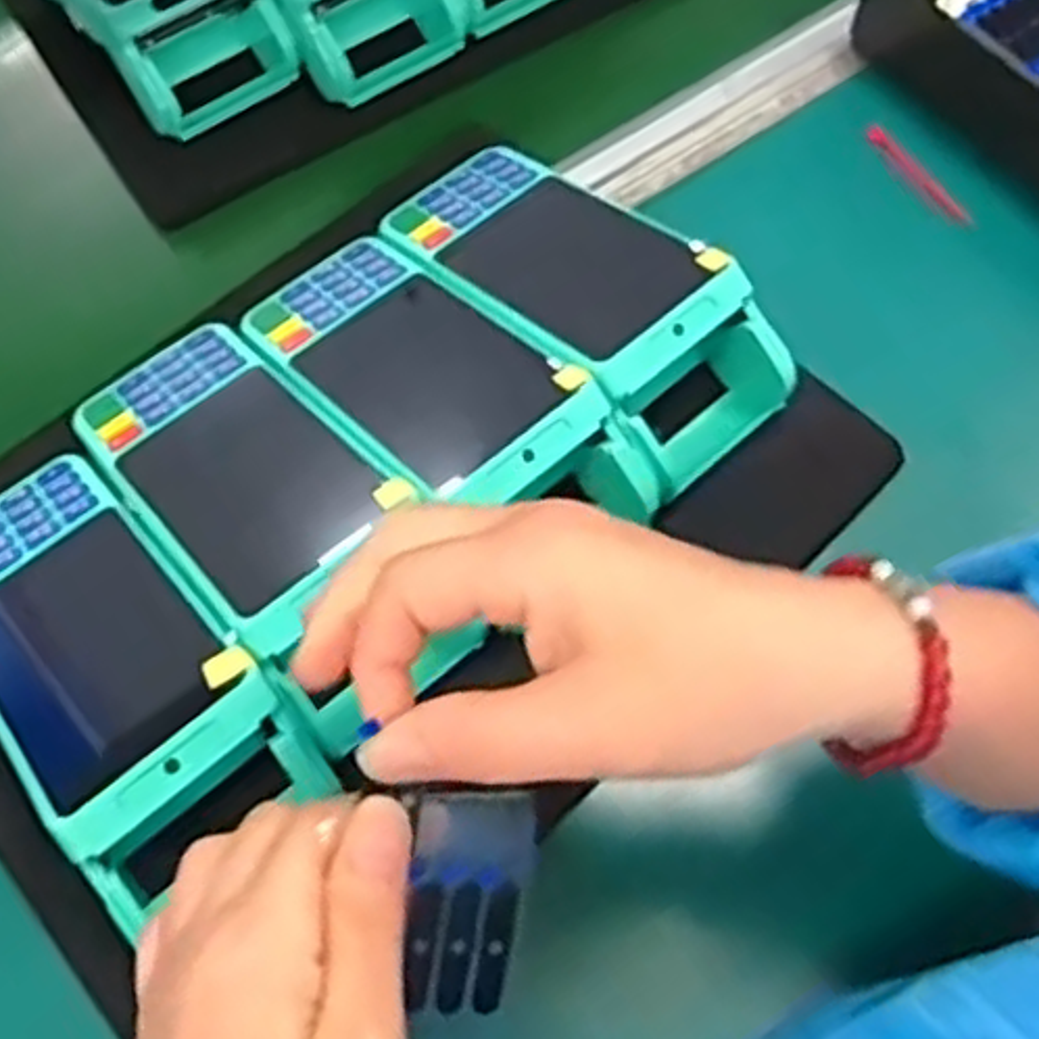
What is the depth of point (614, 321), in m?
0.45
